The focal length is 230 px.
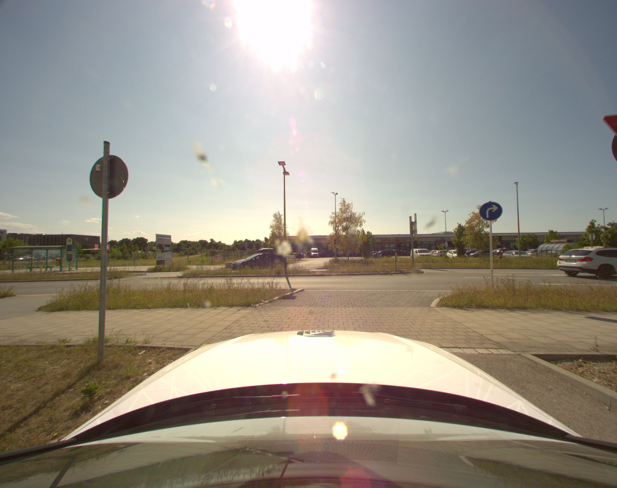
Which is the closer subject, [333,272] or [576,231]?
[333,272]

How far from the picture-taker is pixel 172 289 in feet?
28.3

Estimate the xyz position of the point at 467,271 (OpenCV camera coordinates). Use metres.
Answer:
(10.50, 1.94, 15.65)

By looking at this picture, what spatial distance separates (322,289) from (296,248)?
214 feet

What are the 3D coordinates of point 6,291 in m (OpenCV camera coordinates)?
(-12.69, 1.99, 9.56)

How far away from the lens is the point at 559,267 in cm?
1251

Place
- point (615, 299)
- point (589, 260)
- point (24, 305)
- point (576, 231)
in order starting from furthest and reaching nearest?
point (576, 231) → point (589, 260) → point (24, 305) → point (615, 299)

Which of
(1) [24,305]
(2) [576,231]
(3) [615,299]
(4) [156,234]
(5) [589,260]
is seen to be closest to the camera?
(3) [615,299]

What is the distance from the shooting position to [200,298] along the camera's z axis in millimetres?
7026

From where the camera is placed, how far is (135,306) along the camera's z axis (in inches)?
266

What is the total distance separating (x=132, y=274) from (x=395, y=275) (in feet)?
57.4

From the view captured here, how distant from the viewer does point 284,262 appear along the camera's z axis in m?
16.4

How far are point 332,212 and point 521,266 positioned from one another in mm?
18679

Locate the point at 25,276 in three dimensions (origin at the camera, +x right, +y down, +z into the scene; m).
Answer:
(-18.92, 2.21, 15.19)

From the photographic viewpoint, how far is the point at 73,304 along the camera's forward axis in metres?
6.98

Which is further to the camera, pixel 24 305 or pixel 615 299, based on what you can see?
pixel 24 305

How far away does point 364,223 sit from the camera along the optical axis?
96.0ft

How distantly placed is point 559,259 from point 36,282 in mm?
30575

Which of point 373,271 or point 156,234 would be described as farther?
point 156,234

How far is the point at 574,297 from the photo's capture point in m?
6.32

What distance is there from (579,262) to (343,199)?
69.9ft

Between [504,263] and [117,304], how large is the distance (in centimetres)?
2526

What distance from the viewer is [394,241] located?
7411 centimetres
